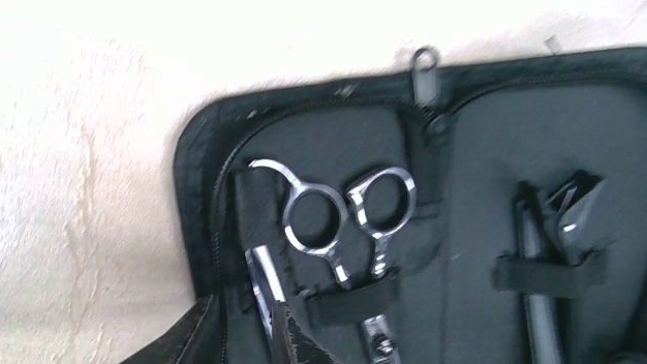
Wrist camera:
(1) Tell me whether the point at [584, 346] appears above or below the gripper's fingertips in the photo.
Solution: below
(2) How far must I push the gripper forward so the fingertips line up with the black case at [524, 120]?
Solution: 2.4 in
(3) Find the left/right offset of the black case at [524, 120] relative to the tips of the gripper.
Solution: right: 4.1 in
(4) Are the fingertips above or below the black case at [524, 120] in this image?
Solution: below
